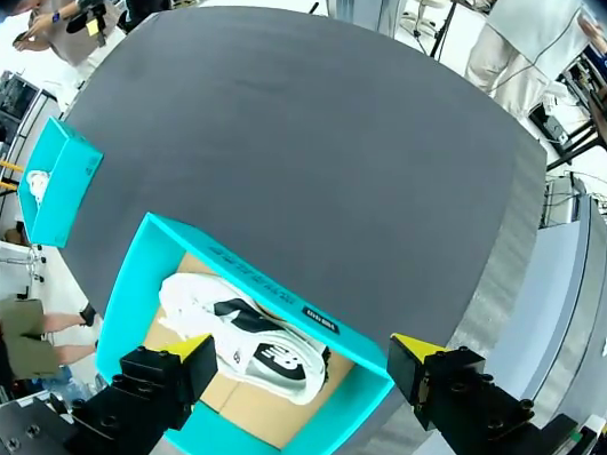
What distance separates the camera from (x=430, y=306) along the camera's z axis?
0.355 m

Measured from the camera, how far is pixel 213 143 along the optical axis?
439 mm

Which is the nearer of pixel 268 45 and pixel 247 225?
pixel 247 225

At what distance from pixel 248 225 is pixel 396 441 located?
0.516m

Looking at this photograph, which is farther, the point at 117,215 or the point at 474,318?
the point at 117,215

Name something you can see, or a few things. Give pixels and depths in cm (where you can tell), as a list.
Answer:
- open teal cardboard shoebox (334, 418): 26.2 cm
- white lace-up sneaker (239, 336)

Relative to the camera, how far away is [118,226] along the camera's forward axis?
0.431 metres

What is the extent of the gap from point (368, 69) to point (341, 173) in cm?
28.1

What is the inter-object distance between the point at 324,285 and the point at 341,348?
152mm

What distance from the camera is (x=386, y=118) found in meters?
0.420

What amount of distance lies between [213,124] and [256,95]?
109 millimetres

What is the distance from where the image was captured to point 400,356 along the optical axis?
0.306 feet

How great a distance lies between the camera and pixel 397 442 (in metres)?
0.309

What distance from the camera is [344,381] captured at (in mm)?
335

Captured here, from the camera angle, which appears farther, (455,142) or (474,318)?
(455,142)

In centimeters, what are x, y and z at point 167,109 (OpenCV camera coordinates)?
(-33.0, -29.7, 47.3)

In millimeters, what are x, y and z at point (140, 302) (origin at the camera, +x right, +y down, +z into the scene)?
(-278, 121, 327)

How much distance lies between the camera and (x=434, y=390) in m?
0.059
